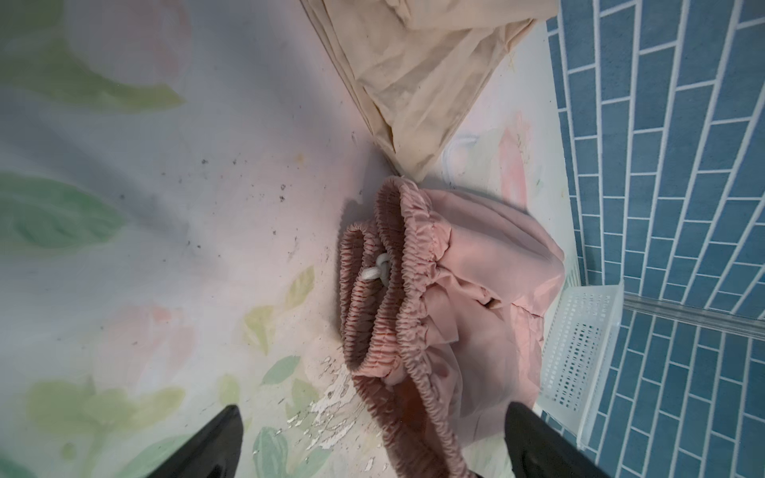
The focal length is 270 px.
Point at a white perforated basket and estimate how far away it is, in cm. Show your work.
Location: (580, 342)
Edge pixels: (559, 421), (595, 286)
Apparent span = √((595 − 559)² + (421 − 286)²) = 140 px
Actual span ≈ 30.4 cm
Distance = focal length × actual span ÷ apparent span = 270 × 30.4 ÷ 140 = 58.6 cm
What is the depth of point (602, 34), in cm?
35.8
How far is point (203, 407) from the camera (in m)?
0.154
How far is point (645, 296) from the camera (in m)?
0.784
